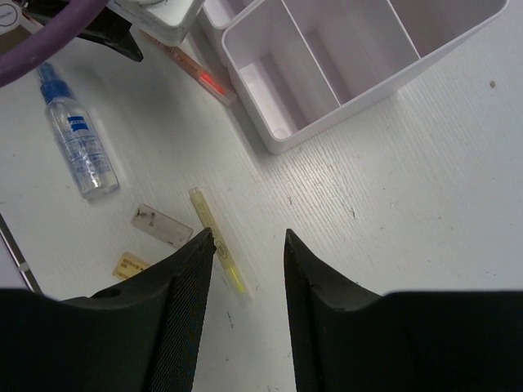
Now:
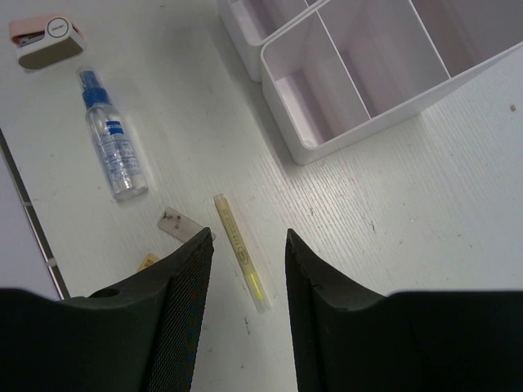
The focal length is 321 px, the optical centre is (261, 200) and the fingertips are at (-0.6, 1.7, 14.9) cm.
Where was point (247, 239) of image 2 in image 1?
[225, 232]
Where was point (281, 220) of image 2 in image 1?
[260, 212]
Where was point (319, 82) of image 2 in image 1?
[288, 67]
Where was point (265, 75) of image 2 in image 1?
[228, 63]
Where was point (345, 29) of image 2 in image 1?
[310, 8]
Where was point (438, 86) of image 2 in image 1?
[409, 67]
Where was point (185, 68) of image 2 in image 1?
[150, 55]
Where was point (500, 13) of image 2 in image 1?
out of view
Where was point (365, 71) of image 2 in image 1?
[337, 51]
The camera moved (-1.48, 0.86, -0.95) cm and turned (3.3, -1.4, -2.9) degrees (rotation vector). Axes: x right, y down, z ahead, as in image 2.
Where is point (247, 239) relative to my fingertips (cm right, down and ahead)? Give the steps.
Same point in image 1: (225, 232)
Lens distortion: small
Corrected for the turn = (225, 232) rotated by (-3.3, 1.4, 2.9) degrees = (231, 249)
Parallax in x = 231 - 247 = -16 px
Pixels from centre = 231 - 261 = -30 px
Depth = (focal length · move right - pixels from centre · move ahead) / parallax = (321 · (-1.48) - (-30) · (-0.95)) / (-16) = (-475.08 - 28.5) / (-16) = -503.58 / (-16) = 31.5 cm
Right of the camera = (x - centre x) · depth / focal length = (247 - 261) · 31.5 / 321 = -1.4 cm
Down from the camera = (y - centre y) · depth / focal length = (239 - 200) · 31.5 / 321 = 3.8 cm
Offset = (right, down, depth) - fingertips = (-1.4, 3.8, 31.5) - (-0.6, 1.7, 14.9) = (-0.8, 2.1, 16.6) cm
Between the fingers? no
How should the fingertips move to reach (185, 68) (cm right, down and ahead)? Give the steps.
Same point in image 1: (150, 55)
Lens distortion: small
Corrected for the turn = (150, 55) rotated by (-3.3, 1.4, 2.9) degrees = (168, 73)
Parallax in x = 168 - 185 = -17 px
Pixels from centre = 168 - 261 = -93 px
Depth = (focal length · move right - pixels from centre · move ahead) / parallax = (321 · (-1.48) - (-93) · (-0.95)) / (-17) = (-475.08 - 88.35) / (-17) = -563.43 / (-17) = 33.1 cm
Right of the camera ≈ -7.9 cm
Down from the camera ≈ -13.8 cm
Offset = (right, down, depth) - fingertips = (-7.9, -13.8, 33.1) - (-0.6, 1.7, 14.9) = (-7.3, -15.5, 18.2) cm
Between the fingers? no
